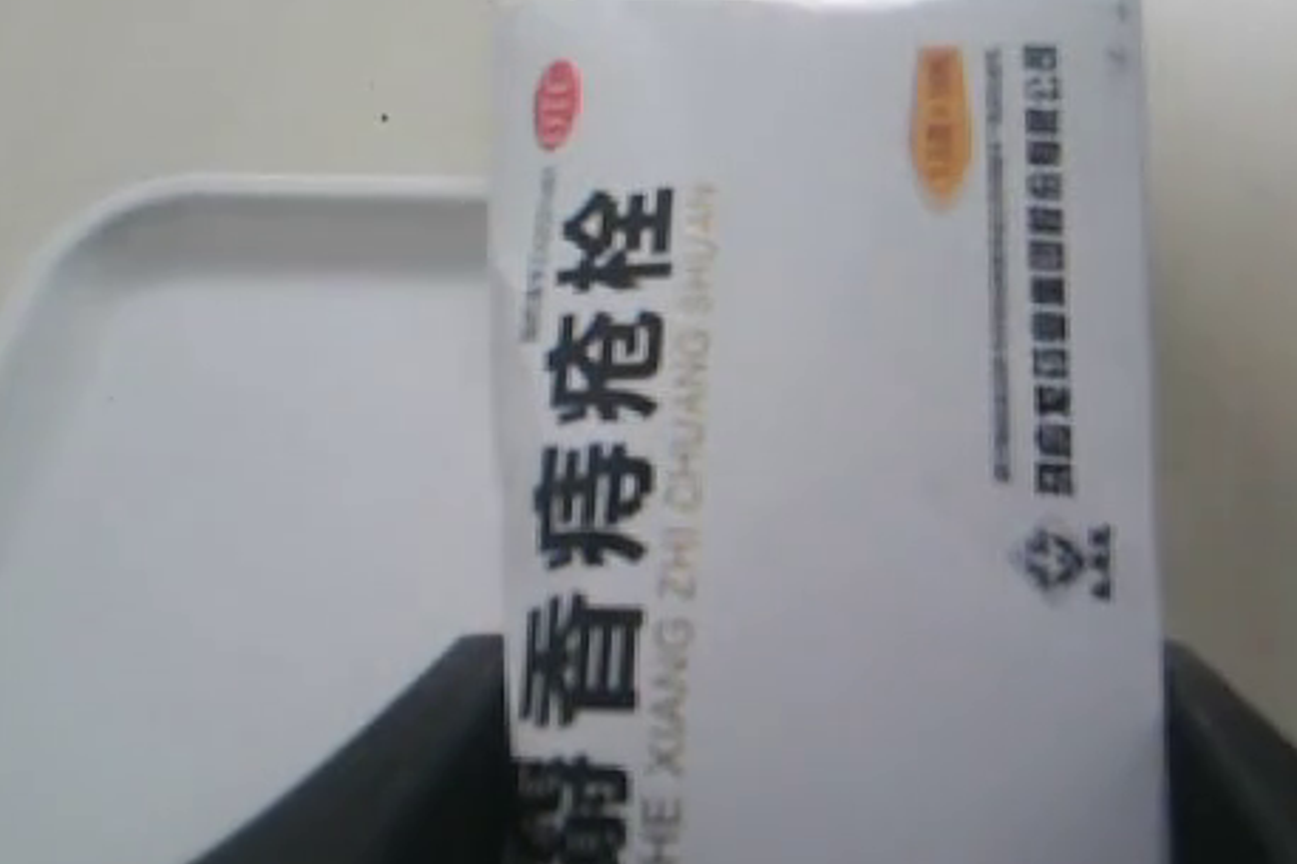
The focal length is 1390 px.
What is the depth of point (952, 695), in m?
0.105
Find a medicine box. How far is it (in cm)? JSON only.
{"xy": [822, 463], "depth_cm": 11.1}
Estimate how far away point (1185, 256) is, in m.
0.268
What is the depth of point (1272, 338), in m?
0.257
